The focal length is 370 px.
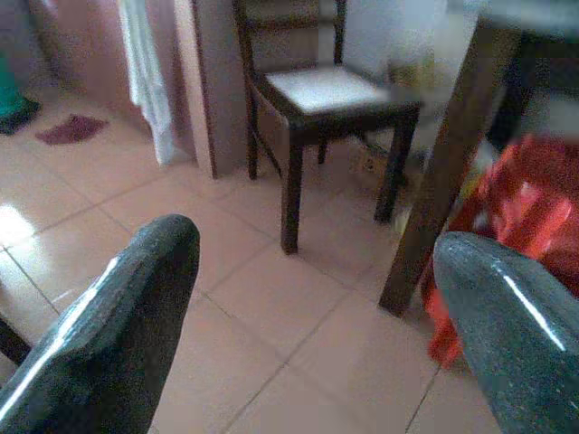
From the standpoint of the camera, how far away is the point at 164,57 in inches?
43.99

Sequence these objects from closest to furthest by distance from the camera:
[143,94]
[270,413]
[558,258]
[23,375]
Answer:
[23,375]
[558,258]
[270,413]
[143,94]

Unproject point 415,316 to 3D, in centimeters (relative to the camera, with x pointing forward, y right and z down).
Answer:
(91.6, 30.9, 25.1)

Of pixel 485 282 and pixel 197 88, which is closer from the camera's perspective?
pixel 485 282

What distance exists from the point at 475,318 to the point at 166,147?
135.4 cm

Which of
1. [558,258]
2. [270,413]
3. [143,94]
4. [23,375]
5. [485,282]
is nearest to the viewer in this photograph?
[23,375]

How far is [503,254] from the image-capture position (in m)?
0.079

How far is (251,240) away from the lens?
3.543 ft

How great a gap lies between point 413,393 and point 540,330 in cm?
83.3

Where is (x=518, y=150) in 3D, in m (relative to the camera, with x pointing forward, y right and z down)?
(0.663, 0.413, -0.120)

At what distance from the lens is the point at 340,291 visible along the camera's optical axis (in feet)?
3.151

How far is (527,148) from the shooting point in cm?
66.8

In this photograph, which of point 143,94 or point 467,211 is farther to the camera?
point 143,94

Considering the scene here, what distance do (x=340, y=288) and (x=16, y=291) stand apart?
825mm

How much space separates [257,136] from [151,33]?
424 millimetres

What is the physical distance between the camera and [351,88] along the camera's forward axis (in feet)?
3.134

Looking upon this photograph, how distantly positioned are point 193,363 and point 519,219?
70.7cm

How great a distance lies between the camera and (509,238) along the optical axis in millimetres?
615

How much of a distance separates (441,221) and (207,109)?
30.77 inches

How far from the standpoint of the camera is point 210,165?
1.270 metres

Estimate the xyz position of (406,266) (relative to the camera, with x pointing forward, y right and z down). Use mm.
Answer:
(810, 252, 111)

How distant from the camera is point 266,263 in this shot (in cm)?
101.7
